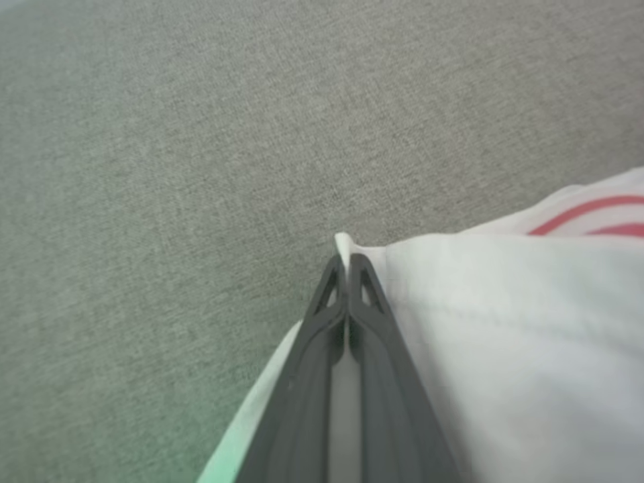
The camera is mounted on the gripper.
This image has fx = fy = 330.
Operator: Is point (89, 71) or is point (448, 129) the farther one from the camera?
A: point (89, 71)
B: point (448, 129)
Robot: A
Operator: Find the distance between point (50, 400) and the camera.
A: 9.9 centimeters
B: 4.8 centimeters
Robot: A
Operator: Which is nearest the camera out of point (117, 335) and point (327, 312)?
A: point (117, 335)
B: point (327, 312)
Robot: B
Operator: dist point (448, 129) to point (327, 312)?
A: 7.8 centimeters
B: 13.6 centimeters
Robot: A
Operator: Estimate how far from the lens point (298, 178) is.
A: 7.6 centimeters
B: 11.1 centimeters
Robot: B
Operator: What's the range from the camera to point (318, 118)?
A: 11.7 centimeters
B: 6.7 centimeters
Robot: A
